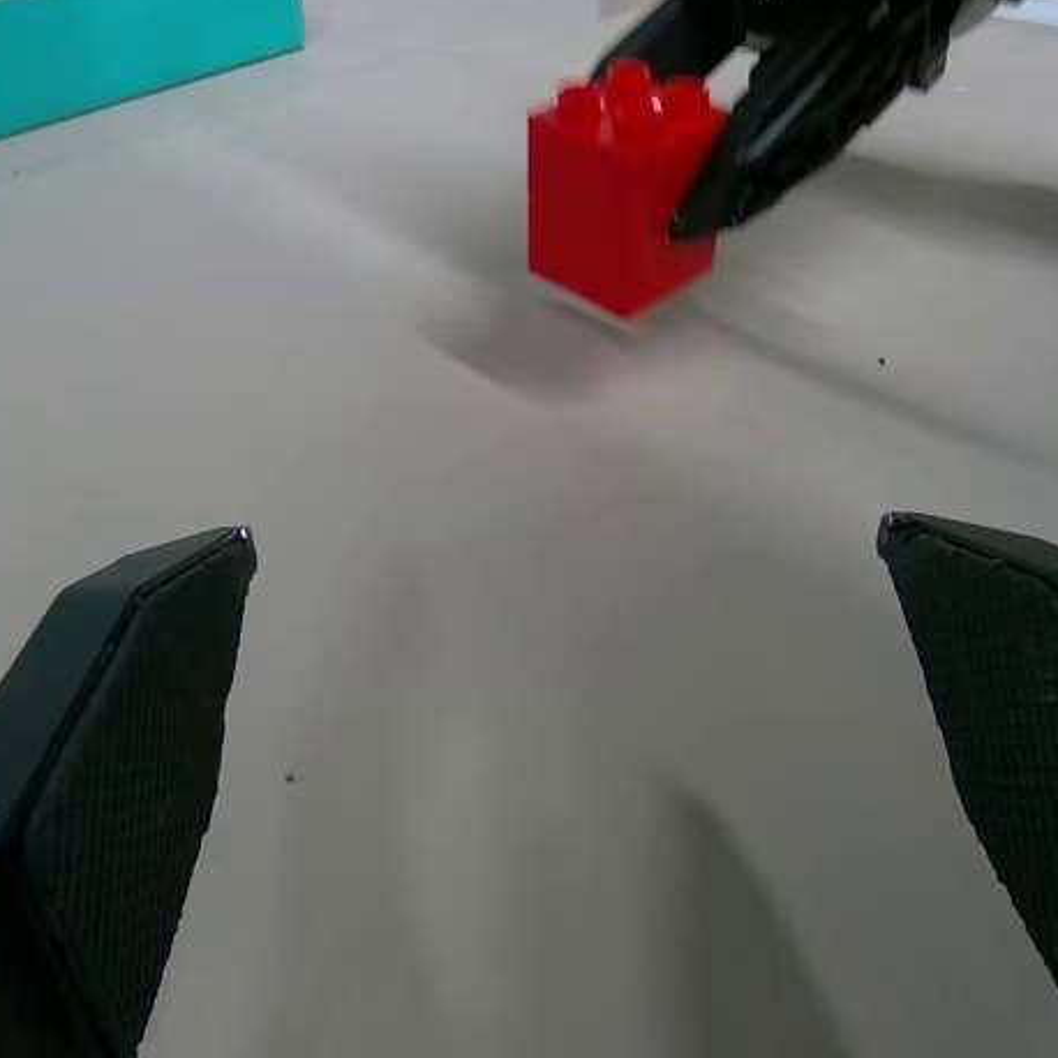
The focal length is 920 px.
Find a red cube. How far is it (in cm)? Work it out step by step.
Pixel: (620, 144)
Edge pixels: (610, 311), (633, 63)
Span in the image = √((633 − 610)² + (311 − 63)²) = 249 px
True span ≈ 5.1 cm
Distance = focal length × true span / span in the image = 920 × 5.1 / 249 = 18.8 cm
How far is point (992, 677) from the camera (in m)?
0.081
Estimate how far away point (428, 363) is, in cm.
21.0
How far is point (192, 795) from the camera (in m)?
0.081
